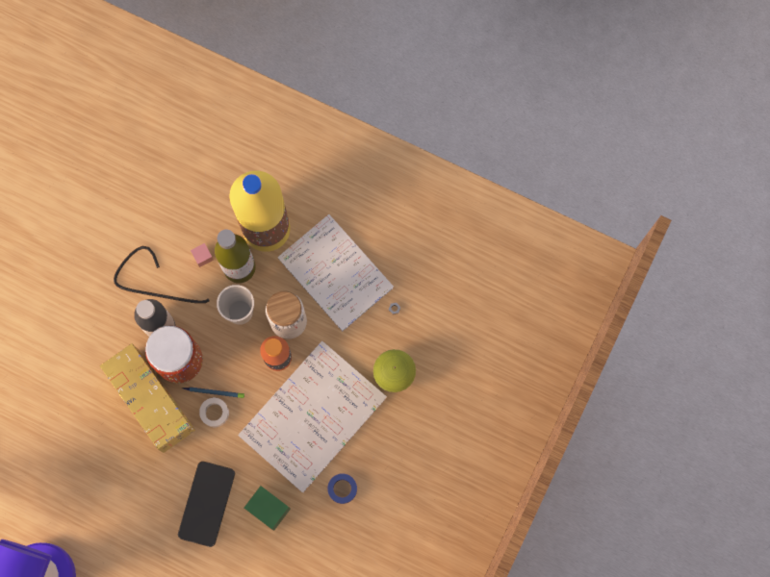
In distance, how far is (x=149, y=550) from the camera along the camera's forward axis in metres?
2.58

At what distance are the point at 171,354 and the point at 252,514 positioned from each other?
0.31 meters

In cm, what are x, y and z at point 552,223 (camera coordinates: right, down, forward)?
(31.0, -12.0, 270.0)

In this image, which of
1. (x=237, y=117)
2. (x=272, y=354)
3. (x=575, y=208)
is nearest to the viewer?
(x=272, y=354)

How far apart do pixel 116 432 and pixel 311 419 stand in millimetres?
350

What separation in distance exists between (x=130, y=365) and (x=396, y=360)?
0.47 metres

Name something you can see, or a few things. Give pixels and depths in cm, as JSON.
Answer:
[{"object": "bottle", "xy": [234, 257], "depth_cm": 251.7}]

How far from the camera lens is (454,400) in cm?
263.5

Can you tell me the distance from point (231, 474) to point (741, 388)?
4.920 feet

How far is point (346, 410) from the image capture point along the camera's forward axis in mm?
2619

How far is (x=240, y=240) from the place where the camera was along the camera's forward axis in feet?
8.28

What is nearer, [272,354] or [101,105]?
[272,354]

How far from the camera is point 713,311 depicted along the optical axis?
11.822ft

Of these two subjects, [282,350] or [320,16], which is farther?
[320,16]

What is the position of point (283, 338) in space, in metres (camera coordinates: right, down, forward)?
(-0.179, 0.089, 2.574)

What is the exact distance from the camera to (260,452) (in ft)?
8.54

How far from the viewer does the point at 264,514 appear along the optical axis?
253.1cm

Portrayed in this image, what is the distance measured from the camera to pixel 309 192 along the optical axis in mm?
2711
